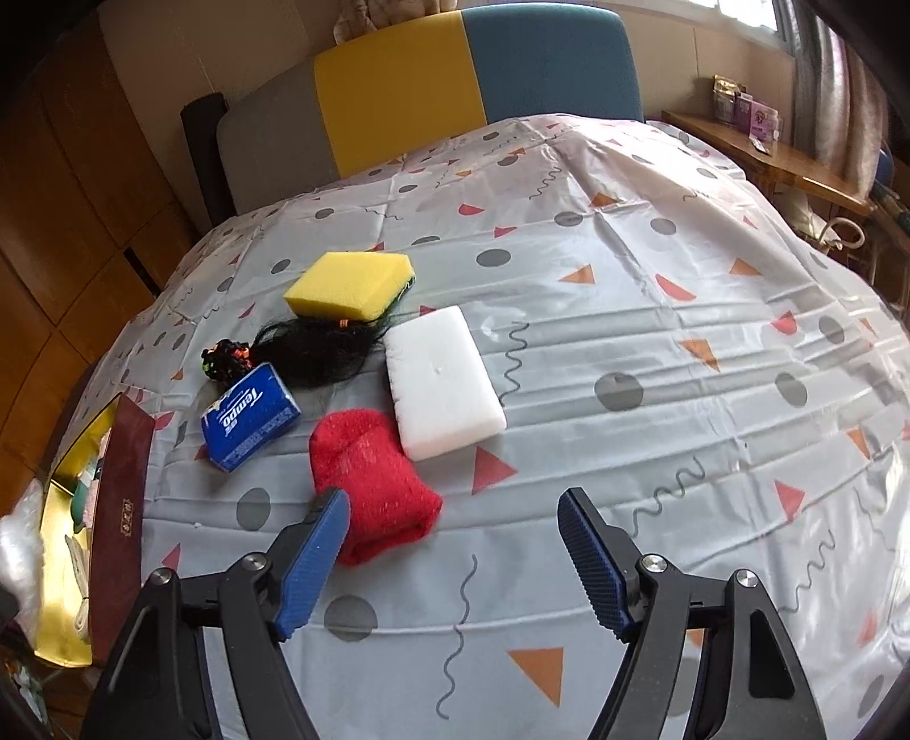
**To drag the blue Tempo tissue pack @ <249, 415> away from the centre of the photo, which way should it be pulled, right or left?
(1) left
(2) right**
1

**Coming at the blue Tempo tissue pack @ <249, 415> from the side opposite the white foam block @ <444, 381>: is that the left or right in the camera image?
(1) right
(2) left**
2

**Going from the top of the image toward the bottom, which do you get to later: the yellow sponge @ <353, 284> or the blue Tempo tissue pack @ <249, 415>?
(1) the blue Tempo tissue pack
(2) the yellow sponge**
1

